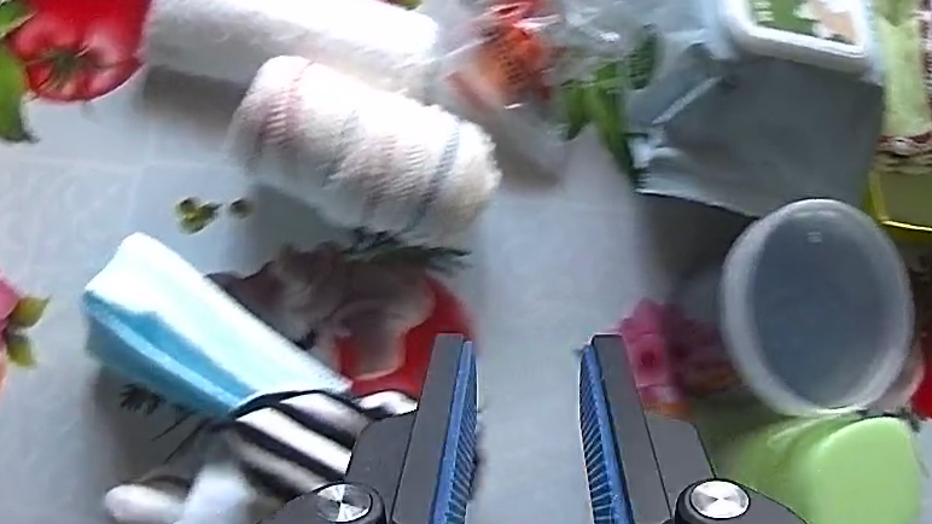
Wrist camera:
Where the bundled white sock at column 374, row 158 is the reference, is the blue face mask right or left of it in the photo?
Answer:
Left.
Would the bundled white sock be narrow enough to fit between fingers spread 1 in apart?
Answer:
No.
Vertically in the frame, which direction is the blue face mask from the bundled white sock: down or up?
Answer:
Down.
